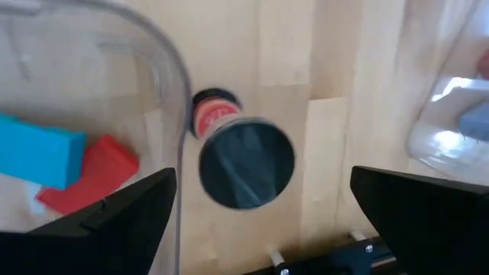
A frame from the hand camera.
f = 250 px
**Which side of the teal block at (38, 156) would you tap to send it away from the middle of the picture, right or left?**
right

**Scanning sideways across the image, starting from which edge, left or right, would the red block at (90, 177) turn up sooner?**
left

